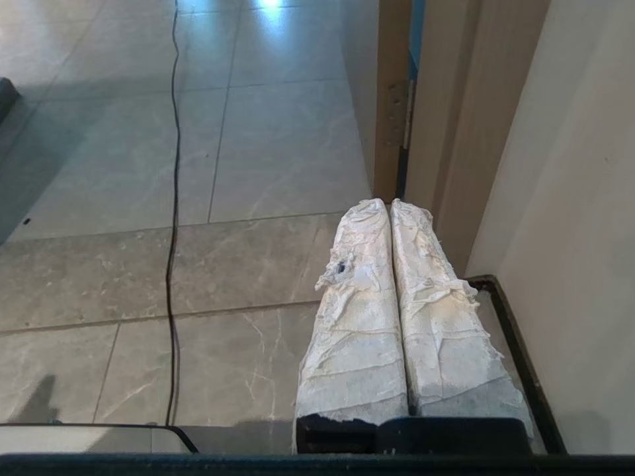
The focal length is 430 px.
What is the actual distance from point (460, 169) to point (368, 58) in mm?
393

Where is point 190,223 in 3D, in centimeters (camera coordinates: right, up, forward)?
(-30.5, 3.5, 105.5)

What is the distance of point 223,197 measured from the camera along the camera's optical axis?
1107mm

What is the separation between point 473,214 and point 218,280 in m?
0.545

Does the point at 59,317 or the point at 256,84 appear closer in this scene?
the point at 59,317

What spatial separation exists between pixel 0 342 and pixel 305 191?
70.9 cm

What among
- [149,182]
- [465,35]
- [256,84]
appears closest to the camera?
[465,35]

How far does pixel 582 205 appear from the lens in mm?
568

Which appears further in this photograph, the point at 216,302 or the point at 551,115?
the point at 216,302

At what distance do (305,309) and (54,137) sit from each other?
972 mm

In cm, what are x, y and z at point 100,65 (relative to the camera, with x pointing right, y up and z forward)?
(-77.7, 62.1, 158.7)

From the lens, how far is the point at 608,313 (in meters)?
0.544

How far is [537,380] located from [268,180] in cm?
77.2

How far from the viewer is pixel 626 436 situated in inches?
21.06

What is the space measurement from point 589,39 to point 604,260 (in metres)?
0.282

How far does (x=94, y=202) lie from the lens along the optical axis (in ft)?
3.675

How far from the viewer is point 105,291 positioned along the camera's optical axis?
943 millimetres

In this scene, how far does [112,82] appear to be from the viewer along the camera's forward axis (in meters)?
1.505

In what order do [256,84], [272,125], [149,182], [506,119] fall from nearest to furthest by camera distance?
1. [506,119]
2. [149,182]
3. [272,125]
4. [256,84]

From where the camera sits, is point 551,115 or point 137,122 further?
point 137,122

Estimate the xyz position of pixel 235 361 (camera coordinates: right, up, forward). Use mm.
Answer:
(-153, -233, 818)

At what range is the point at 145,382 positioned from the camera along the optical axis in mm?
805

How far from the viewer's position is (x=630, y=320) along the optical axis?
50.5 centimetres
